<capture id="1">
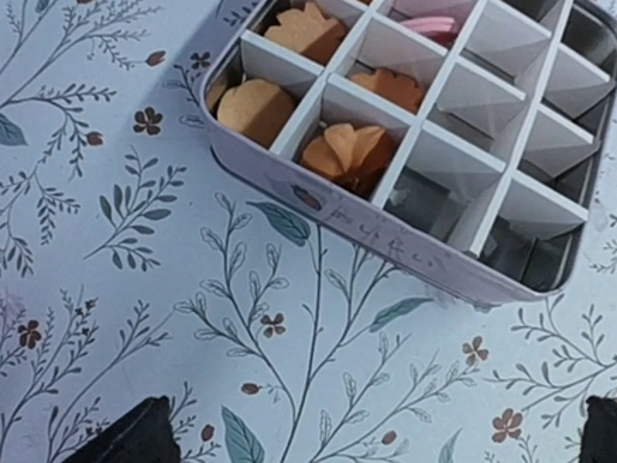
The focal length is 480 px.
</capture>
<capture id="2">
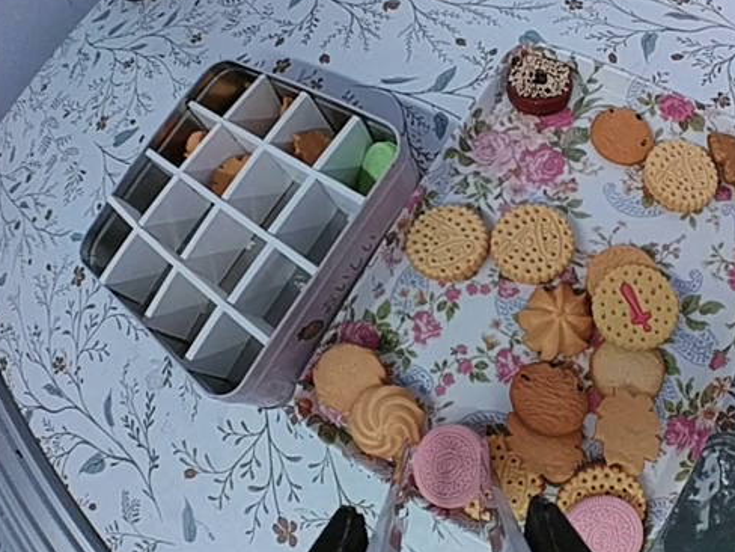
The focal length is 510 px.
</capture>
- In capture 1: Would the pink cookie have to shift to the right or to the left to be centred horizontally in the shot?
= left
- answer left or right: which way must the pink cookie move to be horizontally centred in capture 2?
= left
